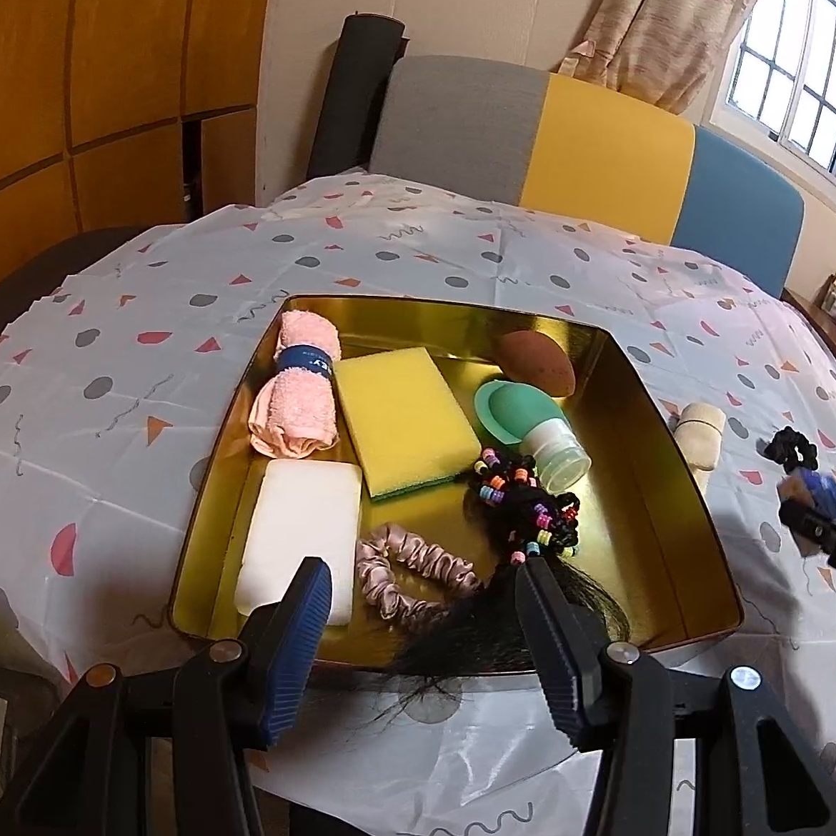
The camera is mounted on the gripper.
For the gold tray near (x=648, y=541) to get to the yellow sponge, it must be dragged across the image to the left.
The side of the image the pink towel near (x=291, y=416) must move toward to reach the gold tray near (x=648, y=541) is the right.
Toward the gold tray near (x=648, y=541), the brown ball must move in the image in this vertical direction: down.
In this picture, the pink towel near (x=291, y=416) is positioned, with respect to the brown ball, to the left.
